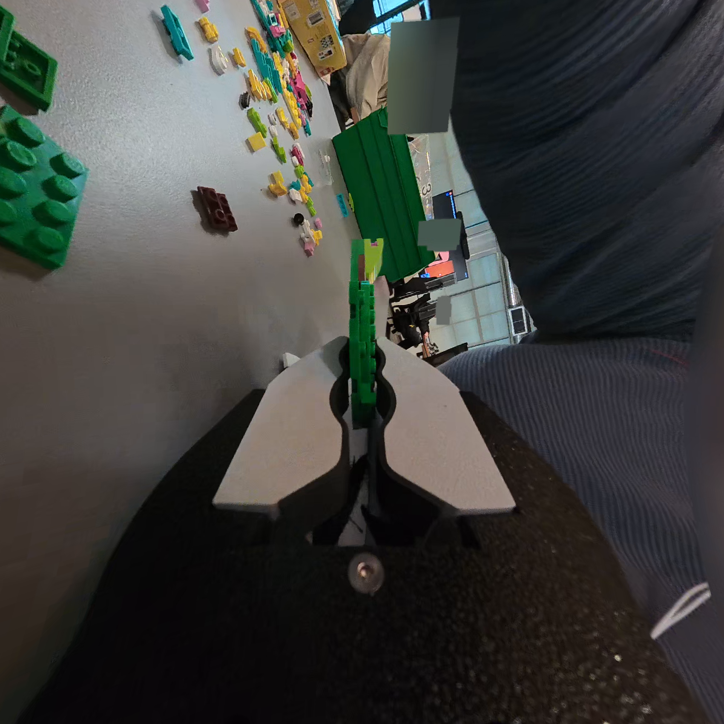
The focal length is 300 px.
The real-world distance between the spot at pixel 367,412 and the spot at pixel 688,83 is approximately 238 millimeters.
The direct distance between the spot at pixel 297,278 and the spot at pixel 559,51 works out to 181 millimeters.
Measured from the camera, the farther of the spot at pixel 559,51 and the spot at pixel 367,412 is the spot at pixel 559,51.
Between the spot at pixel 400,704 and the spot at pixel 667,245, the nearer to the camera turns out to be the spot at pixel 400,704.
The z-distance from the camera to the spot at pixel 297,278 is 216 millimeters.
